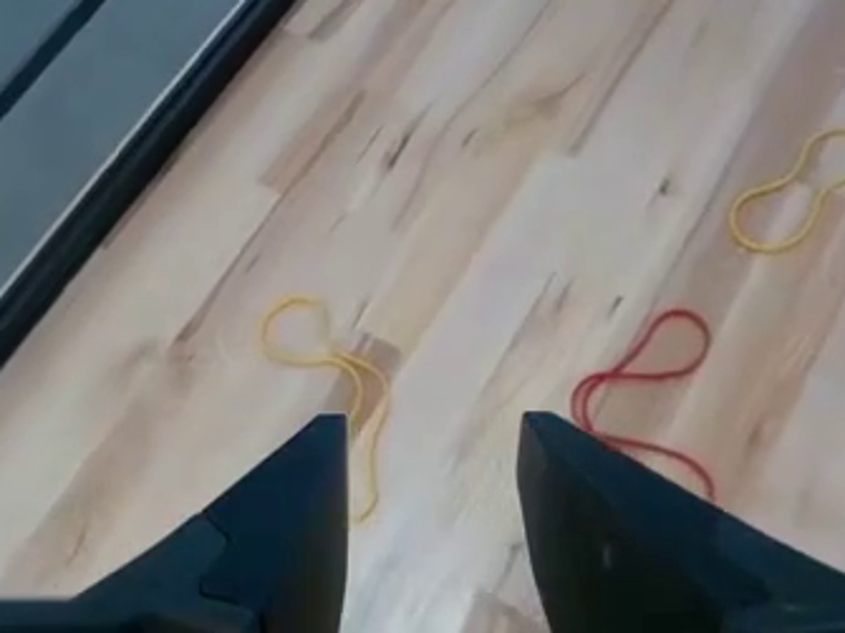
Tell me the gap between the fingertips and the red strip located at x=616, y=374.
12 inches

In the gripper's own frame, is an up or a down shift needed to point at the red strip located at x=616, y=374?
down

